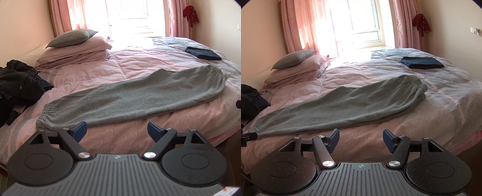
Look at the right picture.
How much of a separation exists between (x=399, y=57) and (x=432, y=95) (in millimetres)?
752

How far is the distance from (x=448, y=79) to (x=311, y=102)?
0.75 m

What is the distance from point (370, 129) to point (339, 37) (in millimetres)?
2681

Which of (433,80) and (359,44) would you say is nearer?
(433,80)

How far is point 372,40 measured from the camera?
2.62 m

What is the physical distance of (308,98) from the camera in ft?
1.97

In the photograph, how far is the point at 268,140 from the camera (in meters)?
0.31

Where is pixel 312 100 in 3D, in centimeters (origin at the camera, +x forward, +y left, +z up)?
(49.4, 22.6, 1.8)

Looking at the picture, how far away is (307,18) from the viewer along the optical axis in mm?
1417

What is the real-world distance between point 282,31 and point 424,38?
3.02m

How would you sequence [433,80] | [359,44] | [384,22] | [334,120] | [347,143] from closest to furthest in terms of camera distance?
[347,143] < [334,120] < [433,80] < [384,22] < [359,44]

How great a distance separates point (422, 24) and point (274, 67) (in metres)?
2.55

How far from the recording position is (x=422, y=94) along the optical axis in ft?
1.29

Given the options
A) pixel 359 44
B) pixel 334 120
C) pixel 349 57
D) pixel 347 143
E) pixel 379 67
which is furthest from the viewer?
pixel 359 44

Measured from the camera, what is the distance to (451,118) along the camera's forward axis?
0.29m

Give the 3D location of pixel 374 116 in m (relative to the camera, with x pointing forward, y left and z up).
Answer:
(0.341, -0.040, -0.036)

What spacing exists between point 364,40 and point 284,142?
2.95 m

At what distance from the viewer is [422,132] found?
0.937 ft

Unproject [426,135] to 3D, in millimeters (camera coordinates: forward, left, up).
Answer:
(281, -194, -92)

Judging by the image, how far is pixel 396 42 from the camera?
6.404 ft

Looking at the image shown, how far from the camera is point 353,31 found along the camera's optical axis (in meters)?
2.36

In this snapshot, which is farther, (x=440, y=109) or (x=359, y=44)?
(x=359, y=44)

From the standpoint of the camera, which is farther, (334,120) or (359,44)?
(359,44)
